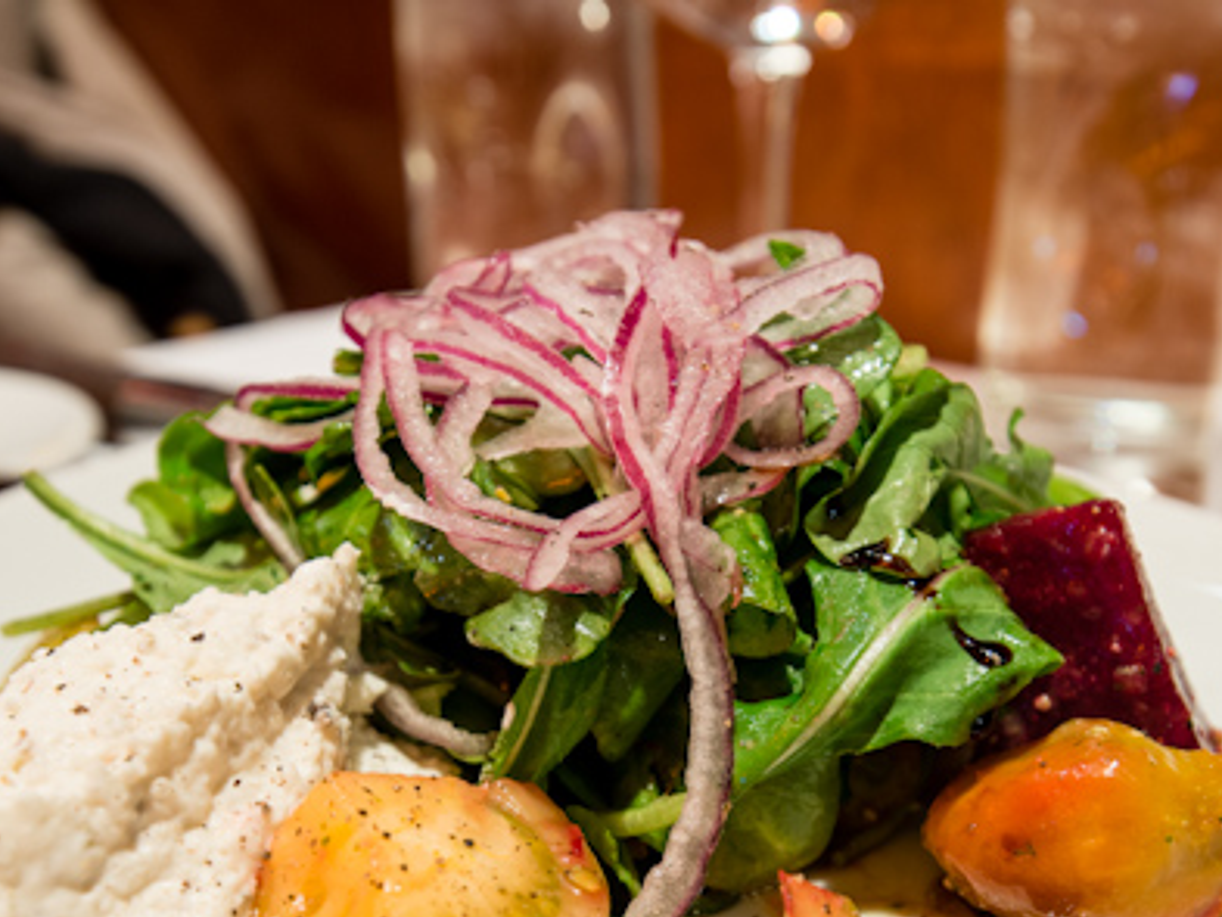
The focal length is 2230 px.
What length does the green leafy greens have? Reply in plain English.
Probably 4.9 in.

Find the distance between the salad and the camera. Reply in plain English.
The camera is 10.0 in from the salad.

